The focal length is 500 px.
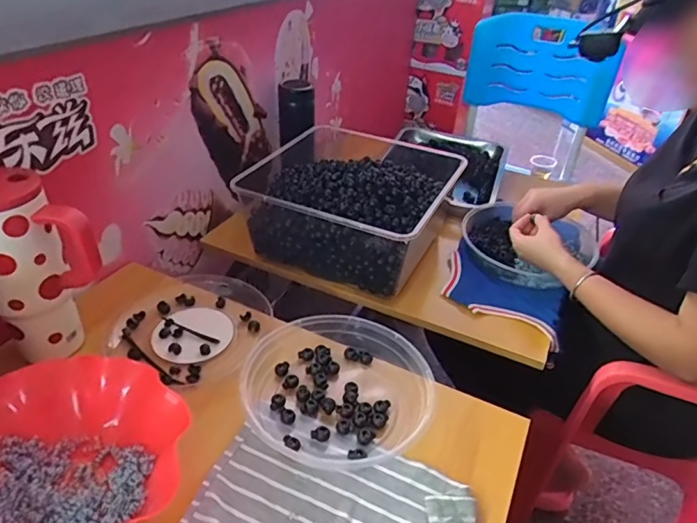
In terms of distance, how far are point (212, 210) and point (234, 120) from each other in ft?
0.545

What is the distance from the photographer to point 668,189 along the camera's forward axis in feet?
2.221

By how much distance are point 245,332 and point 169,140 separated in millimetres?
330

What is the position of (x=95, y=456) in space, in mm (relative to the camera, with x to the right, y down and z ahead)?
(-247, 190, 488)

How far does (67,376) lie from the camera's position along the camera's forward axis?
517mm

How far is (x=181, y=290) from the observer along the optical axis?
71.1 centimetres

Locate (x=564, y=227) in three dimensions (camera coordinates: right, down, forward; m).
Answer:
(0.410, -0.065, 0.951)

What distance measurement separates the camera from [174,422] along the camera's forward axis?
47.7 cm

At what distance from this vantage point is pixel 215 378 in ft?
1.888

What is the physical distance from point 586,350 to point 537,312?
0.568 ft

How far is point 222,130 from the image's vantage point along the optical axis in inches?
34.40

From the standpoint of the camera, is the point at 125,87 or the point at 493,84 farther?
the point at 493,84

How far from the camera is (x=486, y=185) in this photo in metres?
1.112

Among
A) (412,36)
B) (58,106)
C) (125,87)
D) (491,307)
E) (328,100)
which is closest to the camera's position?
(58,106)

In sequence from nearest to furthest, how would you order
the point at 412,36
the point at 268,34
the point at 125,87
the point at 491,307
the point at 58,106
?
1. the point at 58,106
2. the point at 125,87
3. the point at 491,307
4. the point at 268,34
5. the point at 412,36

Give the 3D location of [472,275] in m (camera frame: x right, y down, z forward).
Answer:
(0.208, 0.024, 0.837)

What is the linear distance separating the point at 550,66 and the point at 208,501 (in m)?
1.319

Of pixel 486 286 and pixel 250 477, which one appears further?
pixel 486 286

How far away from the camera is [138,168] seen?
2.377 feet

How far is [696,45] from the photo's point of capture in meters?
0.565

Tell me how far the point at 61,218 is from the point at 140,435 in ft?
0.744

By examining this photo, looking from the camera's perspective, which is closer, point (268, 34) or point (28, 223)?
point (28, 223)

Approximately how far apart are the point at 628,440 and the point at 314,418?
0.546 metres
